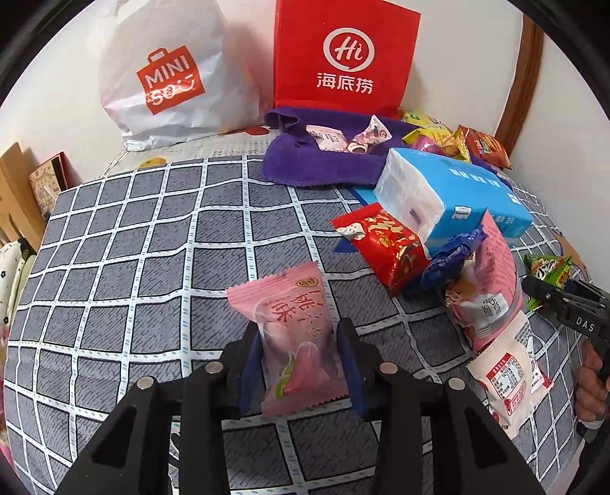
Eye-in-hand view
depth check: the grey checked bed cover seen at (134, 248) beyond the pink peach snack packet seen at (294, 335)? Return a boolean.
true
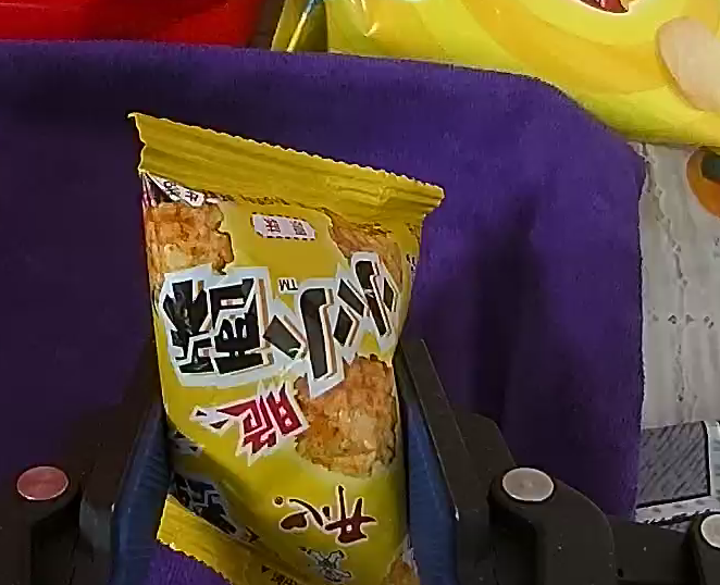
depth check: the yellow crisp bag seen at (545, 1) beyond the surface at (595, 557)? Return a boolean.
true
